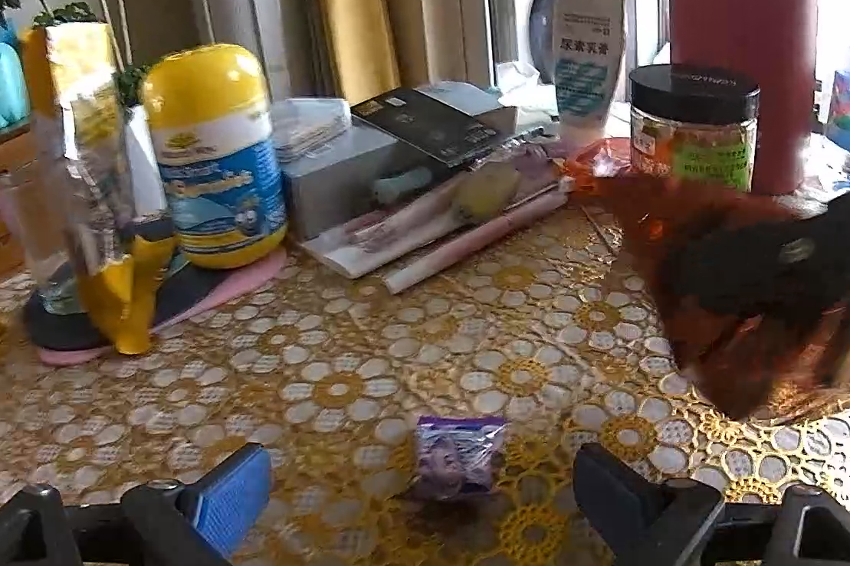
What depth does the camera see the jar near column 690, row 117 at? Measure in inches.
About 8.2 in
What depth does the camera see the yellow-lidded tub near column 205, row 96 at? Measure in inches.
About 9.1 in
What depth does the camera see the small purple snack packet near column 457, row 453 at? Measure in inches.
About 6.4 in
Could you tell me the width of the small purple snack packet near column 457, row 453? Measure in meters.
About 0.024 m
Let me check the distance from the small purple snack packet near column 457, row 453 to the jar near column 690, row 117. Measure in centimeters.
About 16.4 cm
